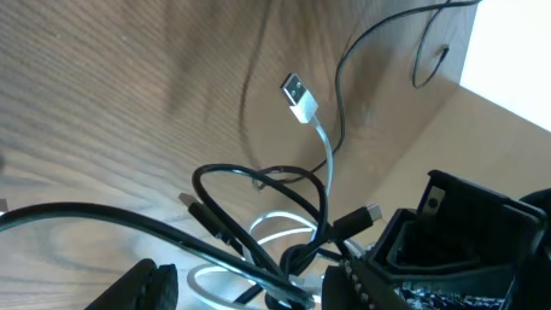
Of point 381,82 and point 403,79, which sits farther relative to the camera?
point 403,79

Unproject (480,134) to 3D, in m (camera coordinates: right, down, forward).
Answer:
(0.516, -0.053, 1.018)

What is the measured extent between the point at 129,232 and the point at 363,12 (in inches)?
12.26

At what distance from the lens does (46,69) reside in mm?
186

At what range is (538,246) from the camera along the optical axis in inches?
8.01

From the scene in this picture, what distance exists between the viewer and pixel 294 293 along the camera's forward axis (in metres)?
0.176

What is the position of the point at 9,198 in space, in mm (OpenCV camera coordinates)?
(-153, 25, 214)

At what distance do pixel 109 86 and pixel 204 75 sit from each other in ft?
0.247

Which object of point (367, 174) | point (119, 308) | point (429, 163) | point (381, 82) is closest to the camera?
point (119, 308)

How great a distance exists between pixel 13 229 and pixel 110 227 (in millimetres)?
78

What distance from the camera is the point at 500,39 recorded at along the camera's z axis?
0.785 m

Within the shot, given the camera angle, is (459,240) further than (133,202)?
No

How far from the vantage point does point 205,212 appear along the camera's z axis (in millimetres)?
190

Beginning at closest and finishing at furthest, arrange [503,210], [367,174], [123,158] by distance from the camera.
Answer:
[503,210], [123,158], [367,174]

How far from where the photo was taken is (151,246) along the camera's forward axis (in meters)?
0.367

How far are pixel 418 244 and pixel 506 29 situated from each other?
0.698m

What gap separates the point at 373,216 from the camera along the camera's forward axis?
196 millimetres

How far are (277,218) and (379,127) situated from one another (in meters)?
0.266

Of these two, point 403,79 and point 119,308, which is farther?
point 403,79

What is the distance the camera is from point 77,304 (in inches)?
13.04

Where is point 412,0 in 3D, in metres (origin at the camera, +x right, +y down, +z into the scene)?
(0.168, -0.190, 0.485)

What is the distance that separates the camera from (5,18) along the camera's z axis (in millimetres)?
158
